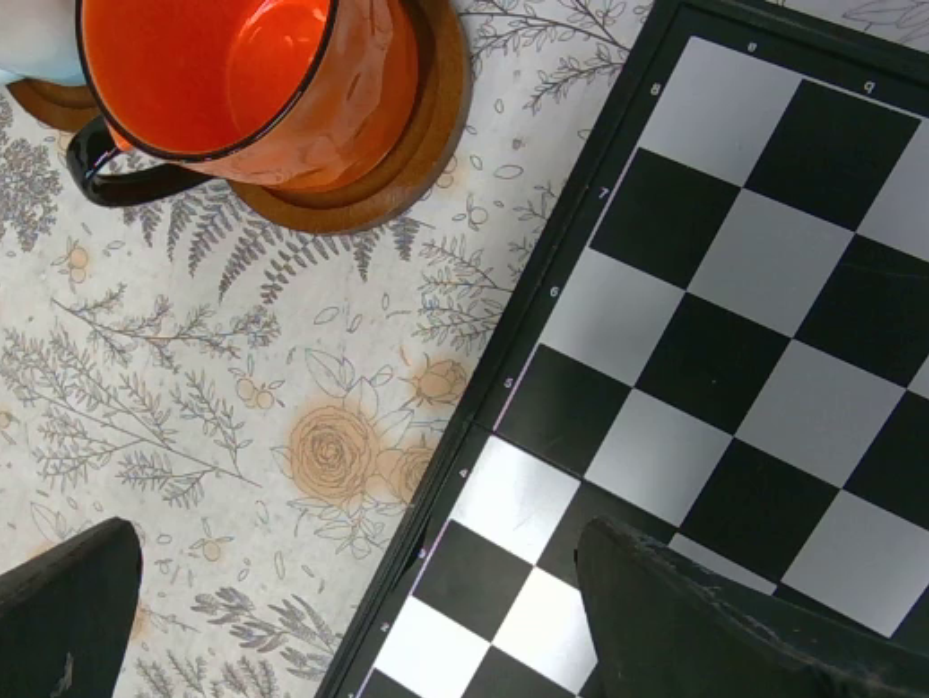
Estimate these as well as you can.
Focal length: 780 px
Query: In this wrist-cam shot, is the chessboard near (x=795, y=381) on the left or the right side of the fingers?
Result: right
Query: Between the orange cup near (x=257, y=90) and the brown coaster near (x=341, y=210), which lies closer to the gripper fingers?
Result: the brown coaster
Query: Along the approach vector, what's the offset from the TCP to the chessboard? Answer in cm. Round it. Don't use digits.
Result: nine centimetres
Query: Would you need to slide right to line up with the white cup near (x=15, y=36)?
Result: no
Query: How far ahead of the fingertips, in the direction they point, is the white cup near (x=15, y=36)? Answer in cm. Round it. Don't use digits.
Result: twenty centimetres
